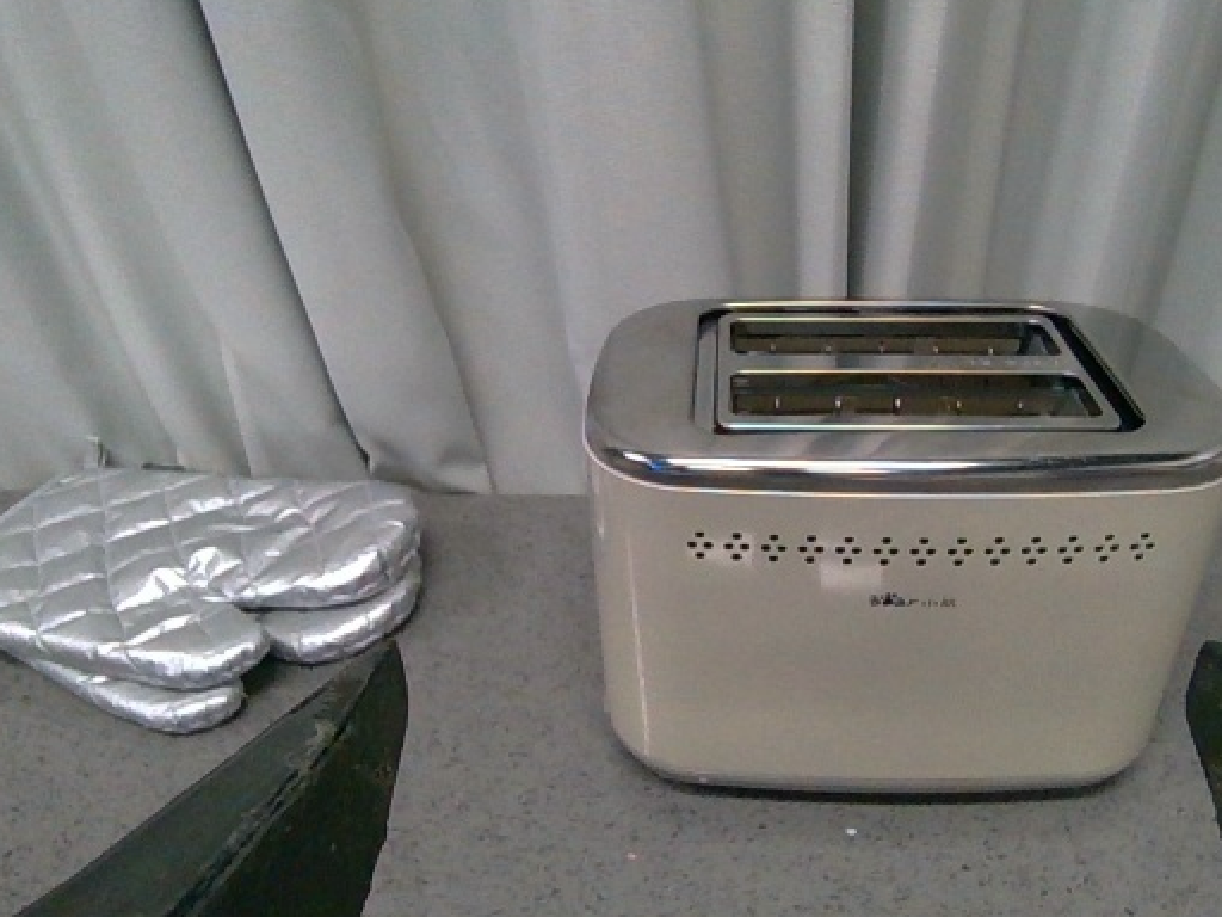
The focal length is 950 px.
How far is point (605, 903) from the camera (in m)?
0.380
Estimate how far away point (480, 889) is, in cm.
38.6
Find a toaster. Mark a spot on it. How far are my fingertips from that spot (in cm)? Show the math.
Where the fingertips would meet: at (775, 666), depth ≈ 10.0 cm
Toaster: at (915, 564), depth ≈ 34.3 cm
Ahead = object depth - fingertip depth = 34.3 - 10.0 = 24.3 cm
Right of the fingertips ≈ 6.9 cm
Down from the fingertips ≈ 1.8 cm
Distance = √(ahead² + right² + down²) = √(24.3² + 6.9² + 1.8²) = 25.3 cm
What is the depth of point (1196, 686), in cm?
9.9
